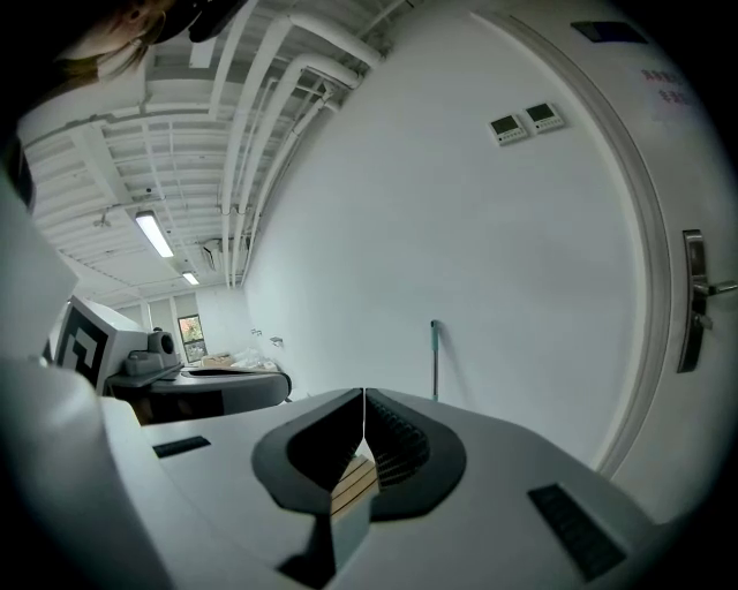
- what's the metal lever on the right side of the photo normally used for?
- opening the door
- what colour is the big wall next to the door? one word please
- white
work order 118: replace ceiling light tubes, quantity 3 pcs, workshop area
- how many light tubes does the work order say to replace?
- 3 pcs
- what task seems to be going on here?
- gripping a small striped piece
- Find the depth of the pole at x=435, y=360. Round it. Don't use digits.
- fifty-nine centimetres
